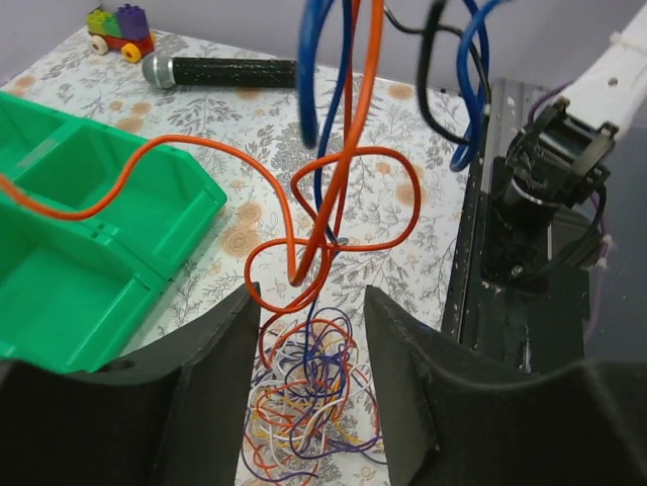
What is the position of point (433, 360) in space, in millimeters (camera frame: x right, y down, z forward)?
(23, 23, 78)

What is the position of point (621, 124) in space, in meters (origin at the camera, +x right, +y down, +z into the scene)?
(0.263, -0.105, 0.337)

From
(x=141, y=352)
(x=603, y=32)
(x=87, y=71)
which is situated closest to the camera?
(x=141, y=352)

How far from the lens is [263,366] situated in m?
0.372

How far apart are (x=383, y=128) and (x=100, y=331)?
0.440m

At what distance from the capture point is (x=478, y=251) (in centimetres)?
45.7

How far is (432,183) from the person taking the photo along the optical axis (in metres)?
0.513

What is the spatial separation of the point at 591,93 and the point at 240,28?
0.573 meters

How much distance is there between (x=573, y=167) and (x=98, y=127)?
1.589 ft

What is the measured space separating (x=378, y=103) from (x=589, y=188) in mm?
328

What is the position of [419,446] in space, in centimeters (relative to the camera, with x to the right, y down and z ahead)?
(1.9, 3.7, 7.3)

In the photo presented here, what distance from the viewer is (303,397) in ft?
1.171

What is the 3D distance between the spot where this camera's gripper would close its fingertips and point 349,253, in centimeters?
30.0

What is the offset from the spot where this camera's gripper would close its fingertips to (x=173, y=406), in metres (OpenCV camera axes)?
(-0.021, 0.007, -0.088)

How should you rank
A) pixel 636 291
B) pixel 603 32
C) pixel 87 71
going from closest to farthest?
pixel 636 291 → pixel 603 32 → pixel 87 71

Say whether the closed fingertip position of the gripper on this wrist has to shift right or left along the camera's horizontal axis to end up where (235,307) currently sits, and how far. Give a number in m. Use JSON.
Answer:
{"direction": "left", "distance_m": 0.022}

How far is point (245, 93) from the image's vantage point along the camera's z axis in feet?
1.990

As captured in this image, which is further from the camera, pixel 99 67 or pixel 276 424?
pixel 99 67

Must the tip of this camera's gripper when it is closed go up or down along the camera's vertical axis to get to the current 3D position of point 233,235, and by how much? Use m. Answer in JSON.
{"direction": "up", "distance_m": 0.031}

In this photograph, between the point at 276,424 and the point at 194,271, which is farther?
the point at 194,271

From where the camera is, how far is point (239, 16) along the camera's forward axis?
0.681 m

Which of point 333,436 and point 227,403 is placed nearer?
point 227,403

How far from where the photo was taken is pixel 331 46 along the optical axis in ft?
2.195

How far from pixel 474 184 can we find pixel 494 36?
260 mm

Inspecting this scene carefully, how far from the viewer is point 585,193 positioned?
0.374m

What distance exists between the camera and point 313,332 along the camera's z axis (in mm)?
392

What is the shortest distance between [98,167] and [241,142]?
18.1 centimetres
